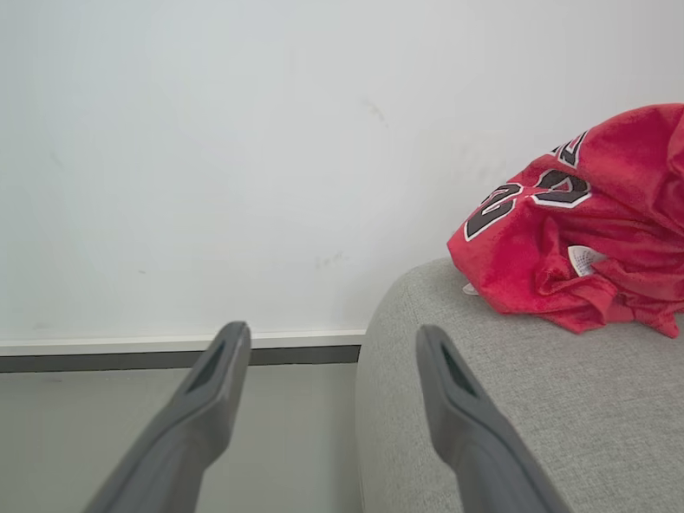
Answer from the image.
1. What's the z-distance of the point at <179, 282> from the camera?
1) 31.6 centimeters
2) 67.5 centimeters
2
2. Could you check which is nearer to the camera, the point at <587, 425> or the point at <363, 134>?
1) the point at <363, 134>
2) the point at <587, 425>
2
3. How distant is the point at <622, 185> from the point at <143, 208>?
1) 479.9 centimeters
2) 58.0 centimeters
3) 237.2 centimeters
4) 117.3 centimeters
2
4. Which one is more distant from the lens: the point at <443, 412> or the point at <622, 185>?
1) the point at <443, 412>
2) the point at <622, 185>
2
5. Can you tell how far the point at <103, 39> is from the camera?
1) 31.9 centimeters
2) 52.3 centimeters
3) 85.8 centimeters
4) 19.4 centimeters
2
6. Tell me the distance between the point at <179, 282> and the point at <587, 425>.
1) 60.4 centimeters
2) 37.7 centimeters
1
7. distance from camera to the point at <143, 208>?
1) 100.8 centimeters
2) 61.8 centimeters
2
